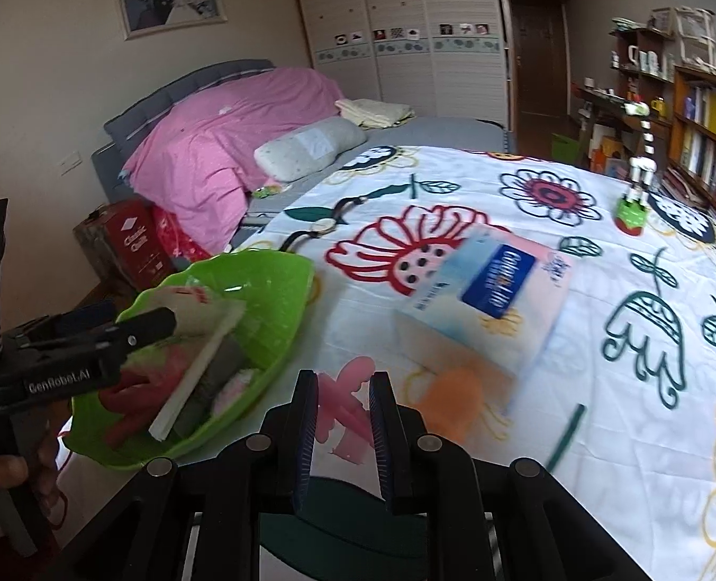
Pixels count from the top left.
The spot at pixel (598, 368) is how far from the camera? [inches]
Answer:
Around 7.5 inches.
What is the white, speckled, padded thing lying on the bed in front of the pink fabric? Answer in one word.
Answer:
Pillow
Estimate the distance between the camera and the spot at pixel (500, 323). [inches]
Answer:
7.0 inches.
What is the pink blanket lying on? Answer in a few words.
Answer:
On the grey bed
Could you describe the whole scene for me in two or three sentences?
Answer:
A black gripper reaches over a table covered with a white, flower-patterned cloth, holding or hovering by a small pink object. A green leaf-shaped bowl full of odds and ends and a pale box with a blue label sit on the table, and a second black gripper is at the left. Behind them are a bed, a pale wardrobe and crowded shelves.
